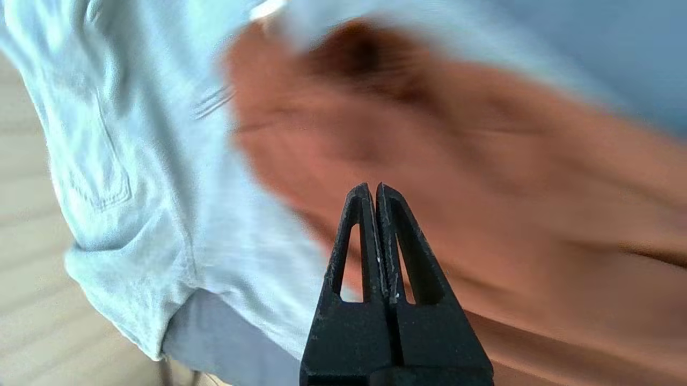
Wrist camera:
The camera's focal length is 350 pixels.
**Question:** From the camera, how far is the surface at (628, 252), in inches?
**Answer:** Somewhere near 7.8 in.

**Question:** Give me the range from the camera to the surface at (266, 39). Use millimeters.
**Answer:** Looks like 247 mm.

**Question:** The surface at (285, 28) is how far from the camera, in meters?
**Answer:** It's about 0.248 m away.

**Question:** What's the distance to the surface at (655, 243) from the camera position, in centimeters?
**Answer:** Roughly 18.9 cm from the viewpoint.

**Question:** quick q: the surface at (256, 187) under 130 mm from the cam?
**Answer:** no

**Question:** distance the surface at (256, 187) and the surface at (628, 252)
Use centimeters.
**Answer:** Somewhere around 26.6 cm.

